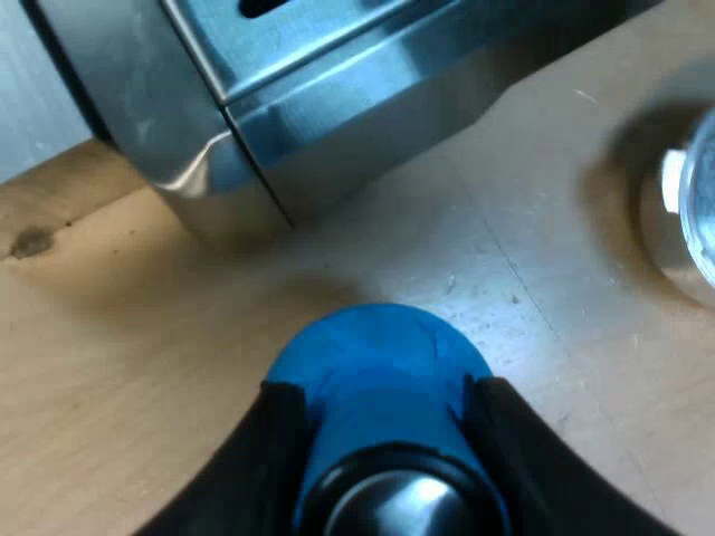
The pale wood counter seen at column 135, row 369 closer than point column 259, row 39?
Nope.
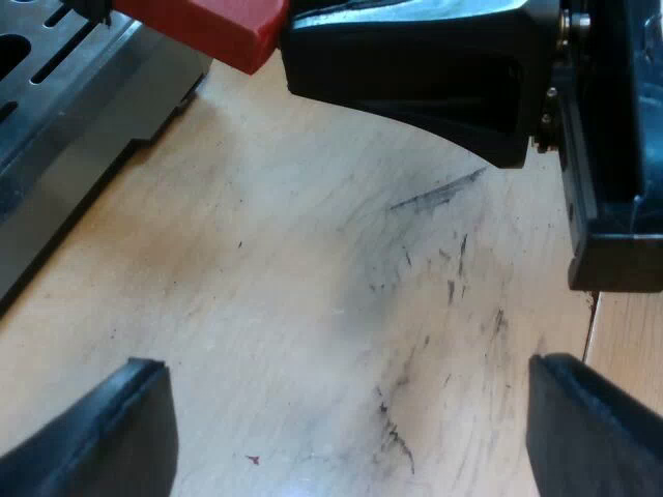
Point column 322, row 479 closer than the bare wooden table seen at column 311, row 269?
Yep.
